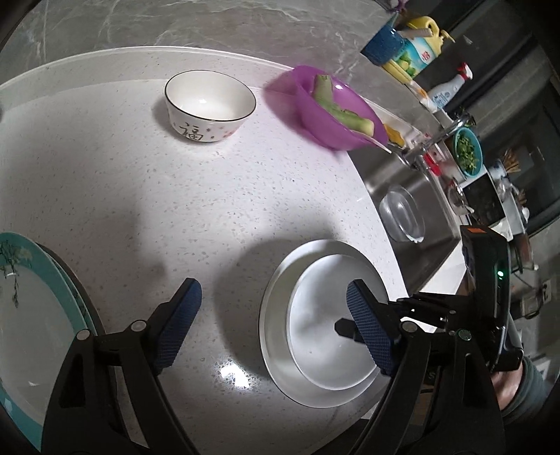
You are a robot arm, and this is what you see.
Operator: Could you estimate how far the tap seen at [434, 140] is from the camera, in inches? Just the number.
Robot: 21.0
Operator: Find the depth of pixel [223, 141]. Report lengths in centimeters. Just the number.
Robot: 23.2
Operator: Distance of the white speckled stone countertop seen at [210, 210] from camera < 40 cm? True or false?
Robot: True.
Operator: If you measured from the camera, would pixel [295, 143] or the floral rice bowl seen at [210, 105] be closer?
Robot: floral rice bowl seen at [210, 105]
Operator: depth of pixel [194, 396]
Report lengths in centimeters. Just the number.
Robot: 12.0
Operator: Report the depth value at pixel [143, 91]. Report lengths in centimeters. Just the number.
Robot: 20.5
